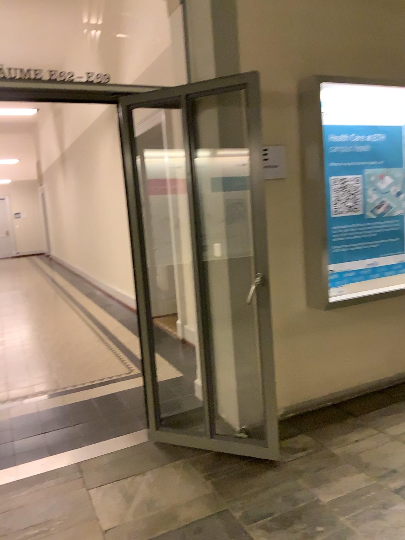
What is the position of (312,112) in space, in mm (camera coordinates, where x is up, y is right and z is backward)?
(971, 705, -2861)

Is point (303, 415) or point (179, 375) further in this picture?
point (179, 375)

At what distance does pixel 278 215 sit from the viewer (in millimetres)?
2924

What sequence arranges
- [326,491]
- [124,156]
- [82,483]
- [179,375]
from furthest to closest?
[179,375] → [124,156] → [82,483] → [326,491]

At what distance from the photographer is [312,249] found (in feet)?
9.76

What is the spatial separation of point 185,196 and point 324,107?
3.96 feet

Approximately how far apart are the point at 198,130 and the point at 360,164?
1178mm

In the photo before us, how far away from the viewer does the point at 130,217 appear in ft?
9.12

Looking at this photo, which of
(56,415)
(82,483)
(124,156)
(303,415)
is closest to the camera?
(82,483)

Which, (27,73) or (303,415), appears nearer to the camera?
(27,73)

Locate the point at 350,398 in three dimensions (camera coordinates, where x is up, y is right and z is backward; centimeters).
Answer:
(-98, 108, -328)

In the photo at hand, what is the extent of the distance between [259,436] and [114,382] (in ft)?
5.21

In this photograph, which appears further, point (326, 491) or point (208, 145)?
point (208, 145)

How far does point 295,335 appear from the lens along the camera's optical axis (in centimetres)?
307

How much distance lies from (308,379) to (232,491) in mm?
1106

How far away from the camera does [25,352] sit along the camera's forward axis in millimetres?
4738

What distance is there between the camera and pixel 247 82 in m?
2.26

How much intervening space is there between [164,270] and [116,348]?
977 mm

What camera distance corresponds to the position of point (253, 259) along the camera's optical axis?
2350 mm

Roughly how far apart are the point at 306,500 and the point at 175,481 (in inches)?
26.8

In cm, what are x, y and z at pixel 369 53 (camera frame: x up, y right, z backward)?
(146, 116, -311)

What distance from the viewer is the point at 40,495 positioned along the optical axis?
2342 mm

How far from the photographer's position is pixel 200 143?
2789 millimetres
